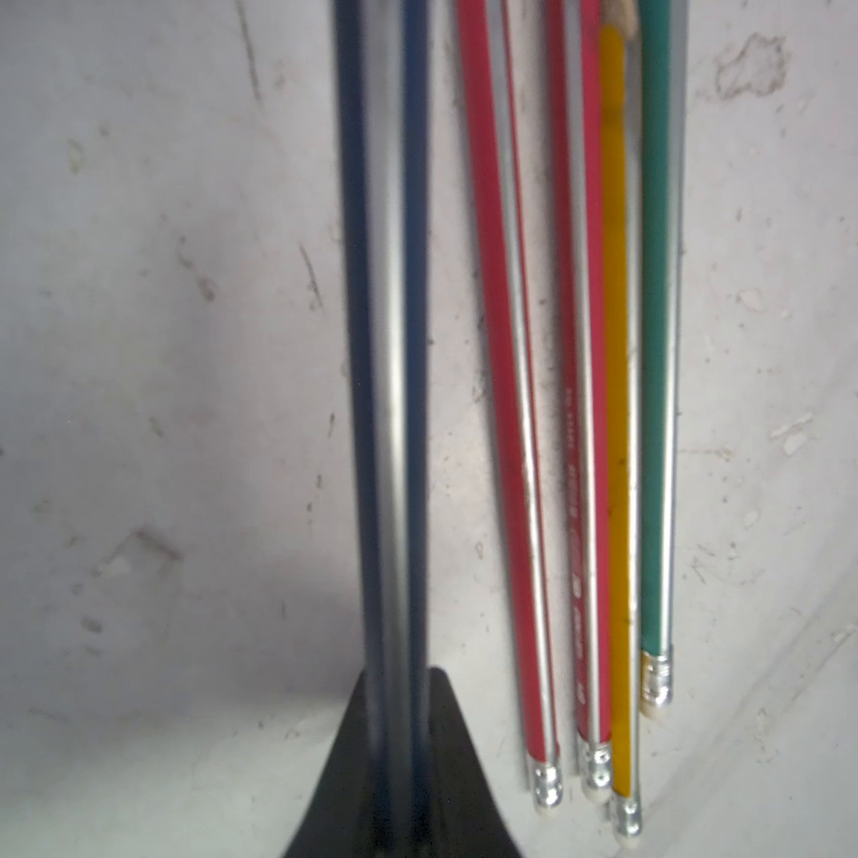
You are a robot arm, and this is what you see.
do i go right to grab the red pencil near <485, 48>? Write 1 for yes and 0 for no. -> 1
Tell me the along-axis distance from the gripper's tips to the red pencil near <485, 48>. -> Roughly 2.3 cm.
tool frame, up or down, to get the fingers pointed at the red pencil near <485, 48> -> Up.
